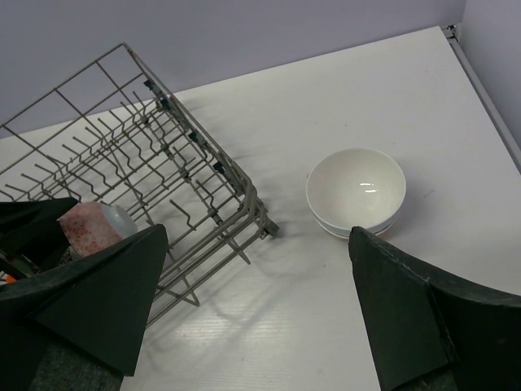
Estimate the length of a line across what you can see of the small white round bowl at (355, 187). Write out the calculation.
True size ≈ 11.8 cm
Opposite edges: (307, 198), (406, 185)
Size in the image = sqrt((406 - 307)^2 + (198 - 185)^2) = 100 px
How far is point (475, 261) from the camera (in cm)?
39.1
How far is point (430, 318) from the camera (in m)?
0.074
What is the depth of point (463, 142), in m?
0.476
